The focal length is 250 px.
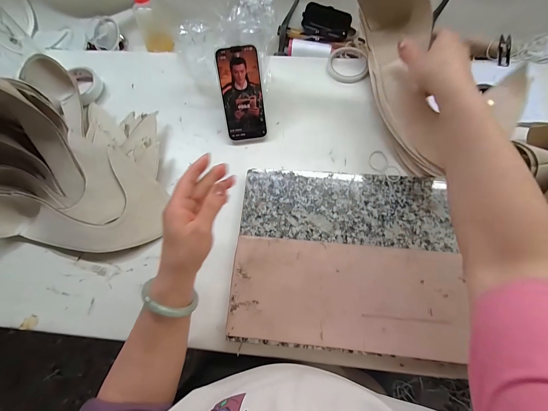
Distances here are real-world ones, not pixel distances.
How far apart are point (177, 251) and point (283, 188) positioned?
21.6cm

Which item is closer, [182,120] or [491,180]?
[491,180]

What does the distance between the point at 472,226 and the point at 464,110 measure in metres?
0.13

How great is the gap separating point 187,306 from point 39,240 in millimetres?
334

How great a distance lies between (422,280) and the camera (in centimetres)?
37.2

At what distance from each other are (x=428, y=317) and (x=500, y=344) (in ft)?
0.55

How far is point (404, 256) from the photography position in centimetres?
38.2

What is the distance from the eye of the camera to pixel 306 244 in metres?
0.40

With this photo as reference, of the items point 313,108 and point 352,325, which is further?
point 313,108

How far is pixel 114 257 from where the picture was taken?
16.94 inches

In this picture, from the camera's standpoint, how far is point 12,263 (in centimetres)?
43.1

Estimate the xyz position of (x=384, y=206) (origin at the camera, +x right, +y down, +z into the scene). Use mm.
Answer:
(184, 1, 414)

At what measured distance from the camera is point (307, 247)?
1.302 ft

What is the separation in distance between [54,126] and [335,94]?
523mm

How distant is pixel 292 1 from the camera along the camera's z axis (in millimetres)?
563

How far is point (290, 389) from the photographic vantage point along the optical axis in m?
0.26

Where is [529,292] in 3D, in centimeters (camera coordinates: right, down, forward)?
(20.7, 7.1, 20.2)

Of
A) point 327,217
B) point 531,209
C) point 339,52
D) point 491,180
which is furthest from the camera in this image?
point 339,52

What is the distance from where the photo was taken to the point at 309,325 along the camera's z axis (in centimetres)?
35.9

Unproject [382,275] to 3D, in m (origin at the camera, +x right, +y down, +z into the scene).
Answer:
(0.163, 0.105, 0.372)

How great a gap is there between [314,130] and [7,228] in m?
0.61

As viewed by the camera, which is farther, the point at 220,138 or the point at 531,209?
the point at 220,138

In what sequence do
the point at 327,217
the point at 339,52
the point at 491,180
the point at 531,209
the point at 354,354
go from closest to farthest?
the point at 531,209 < the point at 491,180 < the point at 354,354 < the point at 327,217 < the point at 339,52
